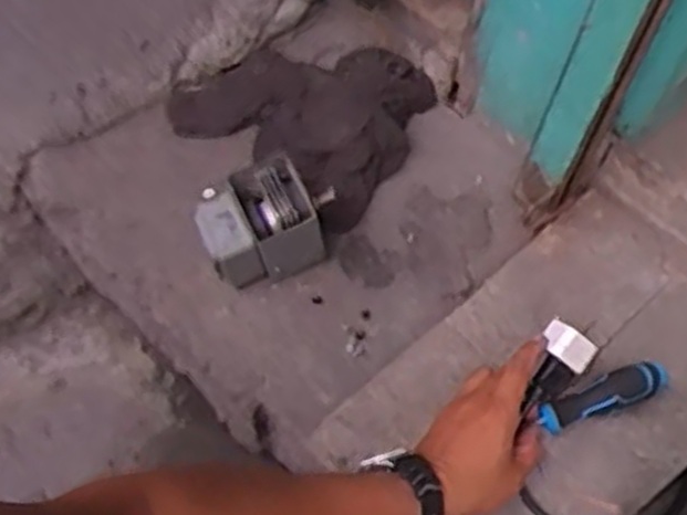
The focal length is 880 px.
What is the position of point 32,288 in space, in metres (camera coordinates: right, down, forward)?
(-0.333, 0.034, 0.950)

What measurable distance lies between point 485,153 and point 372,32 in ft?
0.64

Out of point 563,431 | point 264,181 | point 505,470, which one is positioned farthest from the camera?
point 264,181

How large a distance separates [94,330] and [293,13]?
0.43 meters

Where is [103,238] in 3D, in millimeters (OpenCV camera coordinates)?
(-233, -19, 860)

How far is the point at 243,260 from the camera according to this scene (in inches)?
31.39

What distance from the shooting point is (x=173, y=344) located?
87.3 cm

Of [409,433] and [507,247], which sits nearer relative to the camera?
[409,433]

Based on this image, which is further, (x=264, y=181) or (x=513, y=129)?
(x=513, y=129)

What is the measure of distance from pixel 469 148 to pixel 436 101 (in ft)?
0.25

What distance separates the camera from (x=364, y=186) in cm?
90.3

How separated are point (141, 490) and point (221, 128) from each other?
0.54 metres

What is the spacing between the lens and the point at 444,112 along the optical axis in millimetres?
989

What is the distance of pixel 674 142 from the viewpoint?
0.84 metres

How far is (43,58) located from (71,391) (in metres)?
0.37

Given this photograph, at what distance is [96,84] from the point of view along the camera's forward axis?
0.93 metres

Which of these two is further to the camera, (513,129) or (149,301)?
(513,129)

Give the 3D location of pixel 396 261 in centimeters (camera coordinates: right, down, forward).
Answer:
(5.3, 0.4, 87.5)

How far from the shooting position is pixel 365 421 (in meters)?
0.74

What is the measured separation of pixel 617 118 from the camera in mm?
816

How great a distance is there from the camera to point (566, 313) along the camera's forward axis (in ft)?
2.65

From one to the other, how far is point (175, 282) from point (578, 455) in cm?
39.9

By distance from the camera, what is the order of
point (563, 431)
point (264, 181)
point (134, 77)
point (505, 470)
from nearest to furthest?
1. point (505, 470)
2. point (563, 431)
3. point (264, 181)
4. point (134, 77)
